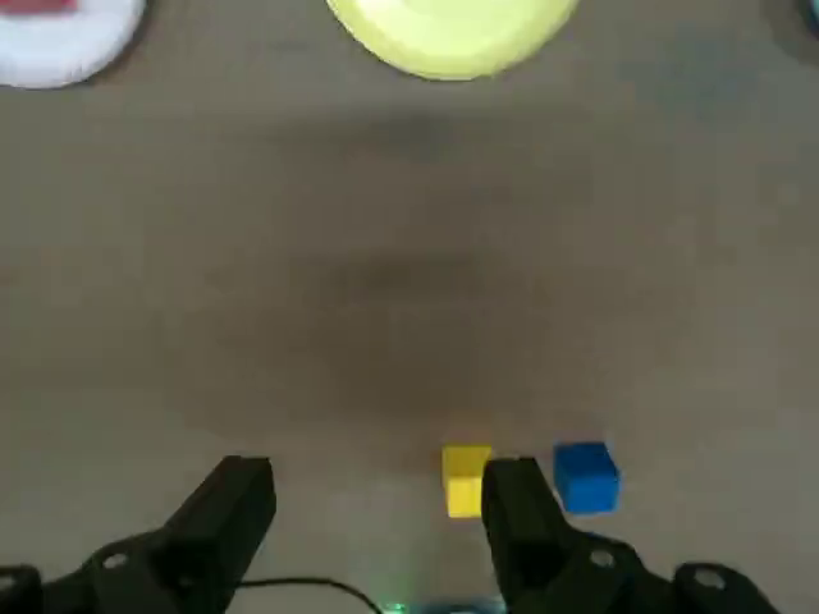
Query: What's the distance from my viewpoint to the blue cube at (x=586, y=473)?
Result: 47.7 centimetres
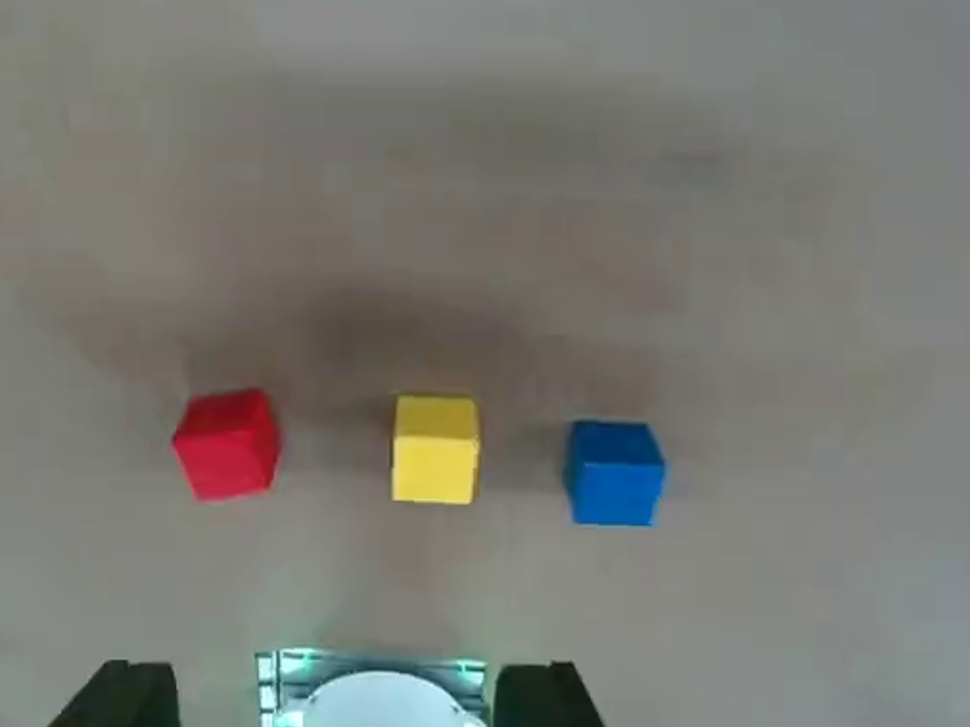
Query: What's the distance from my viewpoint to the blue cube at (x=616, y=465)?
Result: 44.7 centimetres
